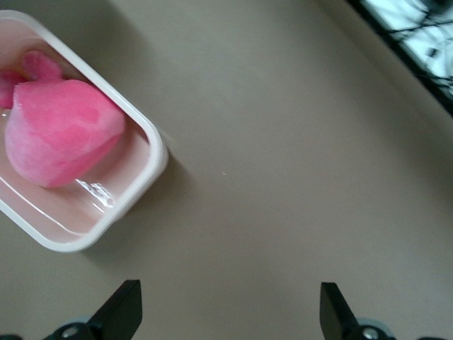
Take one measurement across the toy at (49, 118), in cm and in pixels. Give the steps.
Real span ≈ 16.3 cm
Opposite edges: (15, 171), (76, 79)
Apparent span = sqrt((76 - 15)^2 + (171 - 79)^2) = 110 px
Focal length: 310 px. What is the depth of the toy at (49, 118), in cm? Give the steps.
Distance = focal length * real span / apparent span = 310 * 16.3 / 110 = 45.9 cm
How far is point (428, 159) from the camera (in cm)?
56.8
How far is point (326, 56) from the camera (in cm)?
56.7
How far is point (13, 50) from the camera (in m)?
0.46
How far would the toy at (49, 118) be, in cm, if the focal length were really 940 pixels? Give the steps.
Distance = focal length * real span / apparent span = 940 * 16.3 / 110 = 139.3 cm
